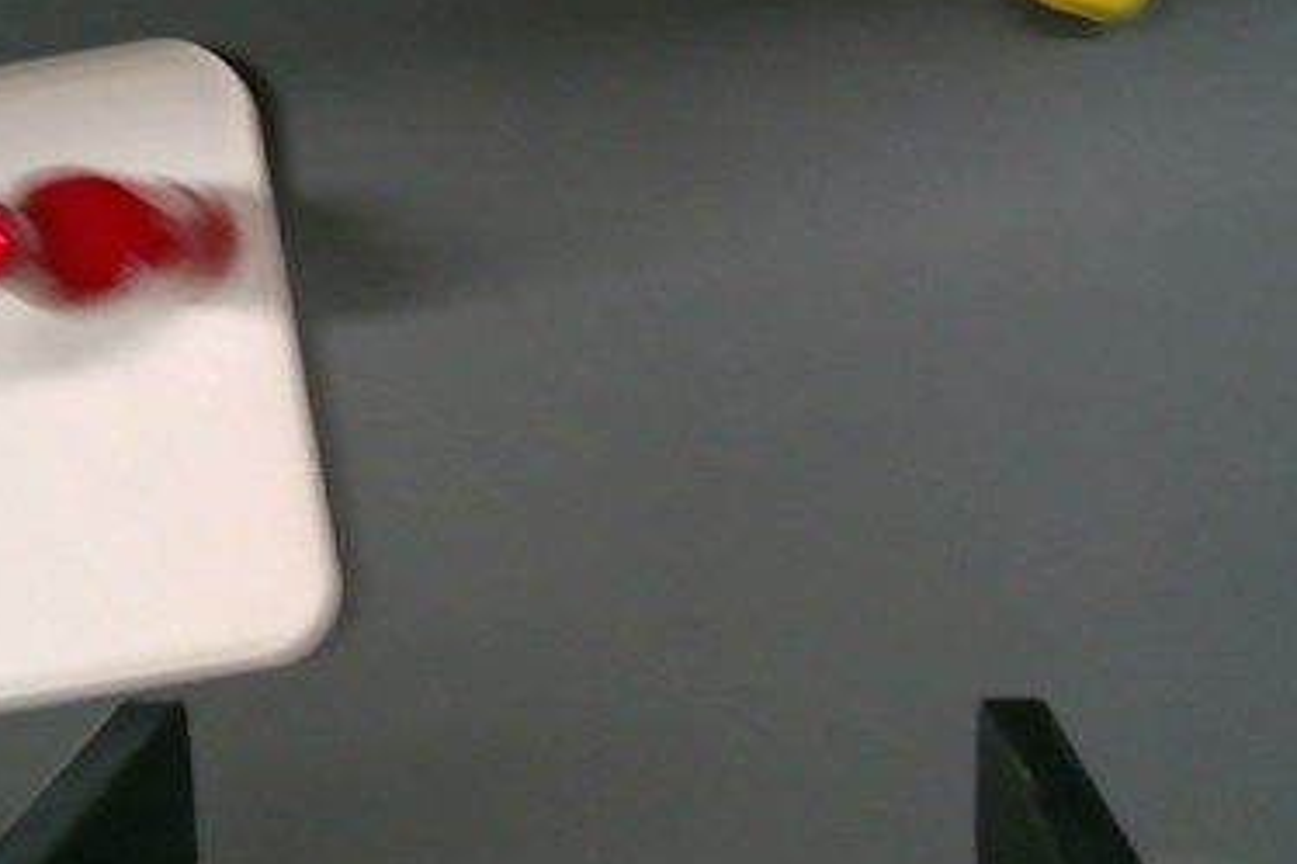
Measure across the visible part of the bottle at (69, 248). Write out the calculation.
Actual size ≈ 4.5 cm
Edges: (69, 171), (69, 307)
Apparent size = 307 - 171 = 136 px
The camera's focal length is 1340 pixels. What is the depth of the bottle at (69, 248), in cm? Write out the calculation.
Depth = focal length · actual size / apparent size = 1340 · 4.5 / 136 = 44.3 cm
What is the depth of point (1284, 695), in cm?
58.2
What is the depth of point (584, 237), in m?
0.580
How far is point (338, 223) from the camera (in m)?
0.579
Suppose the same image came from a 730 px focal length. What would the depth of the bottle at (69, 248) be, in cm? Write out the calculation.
Depth = focal length · actual size / apparent size = 730 · 4.5 / 136 = 24.2 cm
